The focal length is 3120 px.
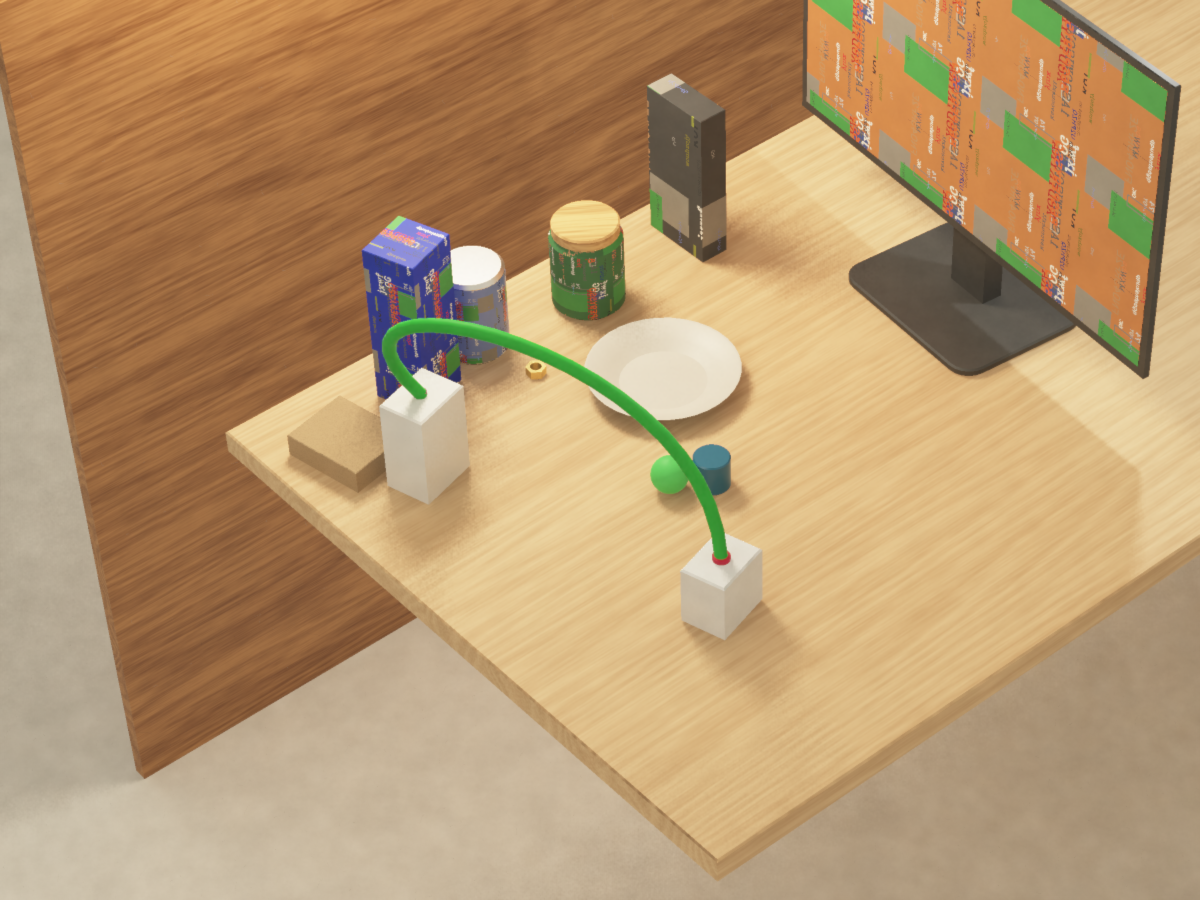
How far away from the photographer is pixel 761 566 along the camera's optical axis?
3.027 metres

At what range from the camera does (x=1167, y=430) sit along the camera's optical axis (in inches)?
126.95

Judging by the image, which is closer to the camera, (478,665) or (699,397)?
(478,665)

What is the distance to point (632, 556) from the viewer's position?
10.211 ft

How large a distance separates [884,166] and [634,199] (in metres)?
0.696

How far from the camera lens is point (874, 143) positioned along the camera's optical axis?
341.0 cm

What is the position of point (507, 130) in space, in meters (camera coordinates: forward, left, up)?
(3.826, 0.113, 0.392)

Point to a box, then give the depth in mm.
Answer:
[410,292], 3171 mm

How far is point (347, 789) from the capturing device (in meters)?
3.984

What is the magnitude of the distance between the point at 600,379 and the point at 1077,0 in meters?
1.167

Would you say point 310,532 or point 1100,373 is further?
point 310,532

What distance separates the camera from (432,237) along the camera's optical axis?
3184 mm

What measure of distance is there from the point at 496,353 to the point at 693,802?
66.2 cm

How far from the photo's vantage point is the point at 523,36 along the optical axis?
3759 mm

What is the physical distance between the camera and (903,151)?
3.365 metres

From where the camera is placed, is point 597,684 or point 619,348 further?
point 619,348

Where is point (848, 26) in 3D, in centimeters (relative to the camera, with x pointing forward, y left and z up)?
(335.9, -26.8, 45.6)

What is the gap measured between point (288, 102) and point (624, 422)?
1.991ft
